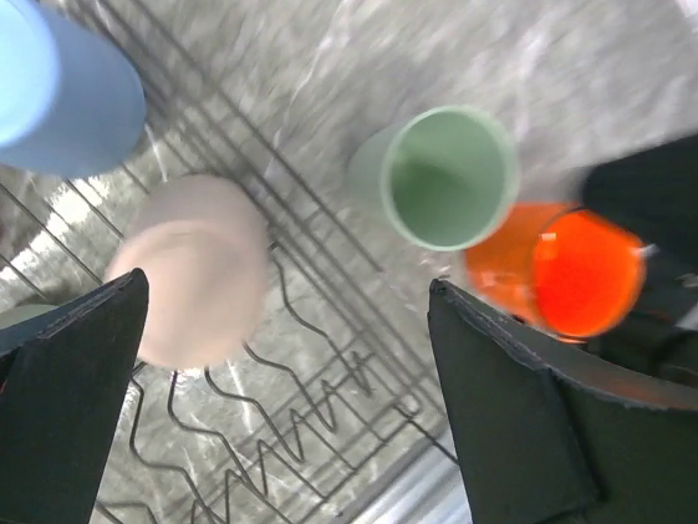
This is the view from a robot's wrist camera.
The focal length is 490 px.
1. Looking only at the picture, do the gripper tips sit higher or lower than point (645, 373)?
Higher
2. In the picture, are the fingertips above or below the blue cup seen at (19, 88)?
Below
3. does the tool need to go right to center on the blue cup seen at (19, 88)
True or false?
False
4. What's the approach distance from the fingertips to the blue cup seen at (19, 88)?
2.4 inches
